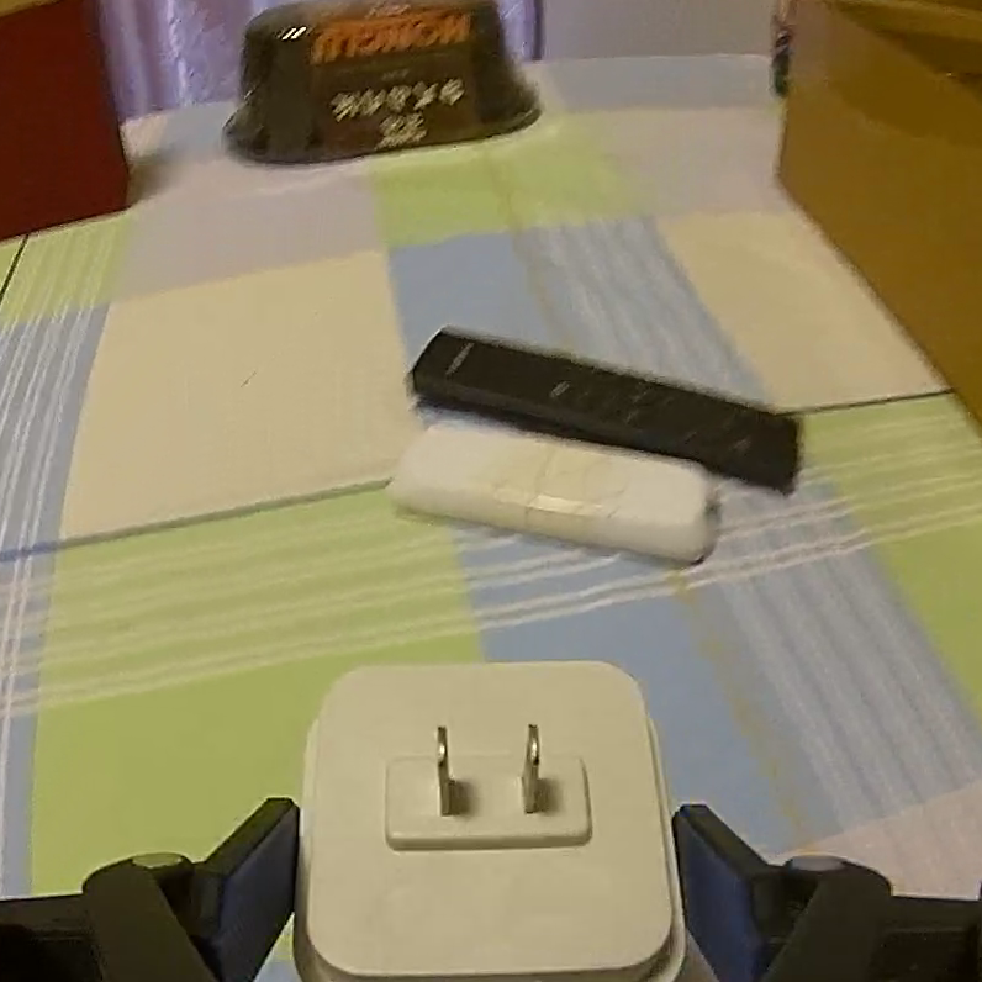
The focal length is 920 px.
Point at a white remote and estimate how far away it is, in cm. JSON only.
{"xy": [555, 495], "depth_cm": 30.9}
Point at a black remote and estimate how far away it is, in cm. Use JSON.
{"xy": [605, 408], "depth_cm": 33.9}
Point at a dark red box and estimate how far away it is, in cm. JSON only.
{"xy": [19, 131], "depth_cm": 42.6}
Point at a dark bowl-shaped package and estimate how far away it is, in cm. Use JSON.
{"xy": [383, 88], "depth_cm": 49.9}
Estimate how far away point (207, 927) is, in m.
0.10
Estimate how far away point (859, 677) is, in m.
0.28
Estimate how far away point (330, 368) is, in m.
0.38
